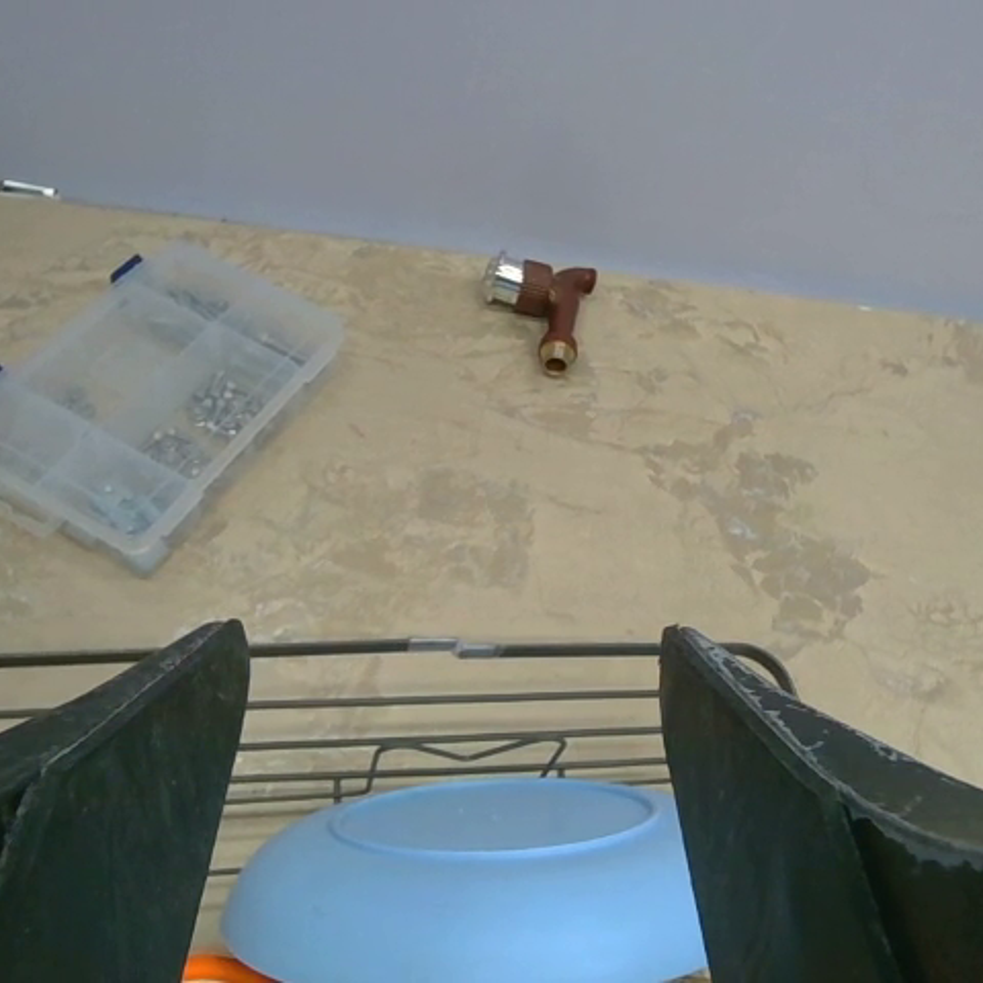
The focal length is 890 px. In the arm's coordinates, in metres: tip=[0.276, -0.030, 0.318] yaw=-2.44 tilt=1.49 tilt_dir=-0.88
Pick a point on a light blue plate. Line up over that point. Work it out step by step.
Light blue plate: pixel (455, 881)
Going straight down, the gripper lands at: (384, 872)
Gap right in the picture ~ 0.020 m
Gap up in the picture ~ -0.004 m
Picture right, in the arm's axes = (cos(yaw), sin(yaw)) = (cos(-2.44), sin(-2.44)) = (-0.764, -0.645)
Picture up, in the arm's axes = (-sin(yaw), cos(yaw)) = (0.645, -0.764)
Move = gap right * picture right + gap up * picture up = 0.020 * (-0.764, -0.645) + (-0.004) * (0.645, -0.764) = (-0.018, -0.010) m
New position = tip + move = (0.276, -0.030) + (-0.018, -0.010) = (0.258, -0.040) m
Distance to move = sqrt((-0.018)**2 + (-0.010)**2) = 0.021 m
Lined up already (within 0.02 m)? 0.021 >= 0.02, so no
